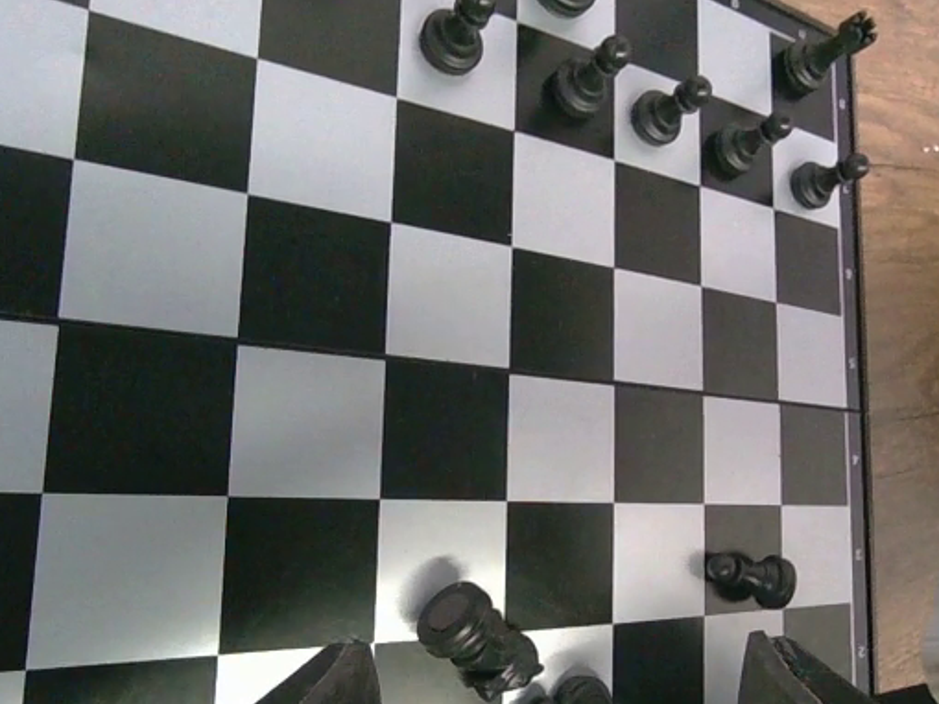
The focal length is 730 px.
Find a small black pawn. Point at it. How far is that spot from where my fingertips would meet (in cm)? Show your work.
Where the fingertips would meet: pixel (561, 682), depth ≈ 9.5 cm
Small black pawn: pixel (657, 113), depth ≈ 20.3 cm
Ahead = object depth - fingertip depth = 20.3 - 9.5 = 10.8 cm
Right of the fingertips ≈ 2.8 cm
Down from the fingertips ≈ -12.1 cm
Straight-line distance = √(ahead² + right² + down²) = √(10.8² + 2.8² + (-12.1)²) = 16.5 cm
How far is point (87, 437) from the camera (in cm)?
13.6
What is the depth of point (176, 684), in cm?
13.9
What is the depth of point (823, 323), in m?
0.243
